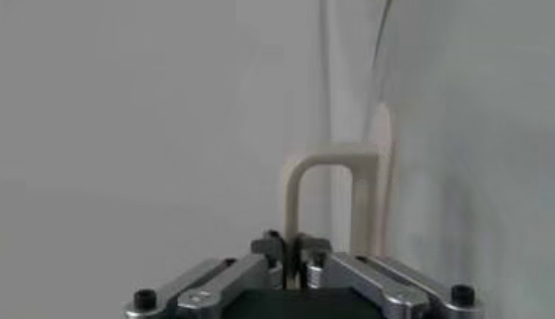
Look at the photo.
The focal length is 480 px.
(1) Could you check which is nearer to the camera, the point at (554, 296) or the point at (5, 67)?
Solution: The point at (554, 296).
(2) What distance is the point at (70, 229) from the camera at?
Solution: Approximately 60.3 centimeters.
(3) what is distance of the point at (67, 265) to the camera
Solution: Approximately 61.5 centimeters.
(4) Looking at this photo, what's the depth of the point at (554, 225)?
Solution: Approximately 16.2 centimeters.
